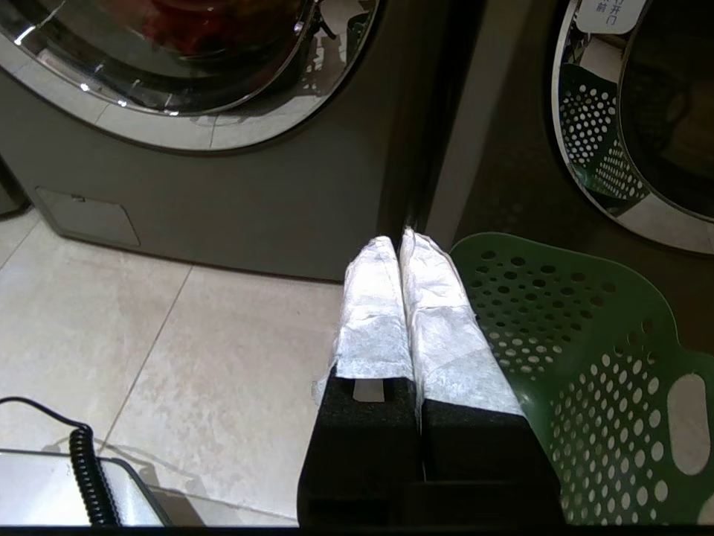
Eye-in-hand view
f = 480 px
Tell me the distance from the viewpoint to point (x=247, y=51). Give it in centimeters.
Depth: 58 cm.
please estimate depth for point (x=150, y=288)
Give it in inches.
Approximately 35 in.
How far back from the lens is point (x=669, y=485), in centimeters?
Roughly 46 cm from the viewpoint.
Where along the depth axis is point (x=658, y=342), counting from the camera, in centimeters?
I'd estimate 56 cm.
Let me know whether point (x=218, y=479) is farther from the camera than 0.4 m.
yes
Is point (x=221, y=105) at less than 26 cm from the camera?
no
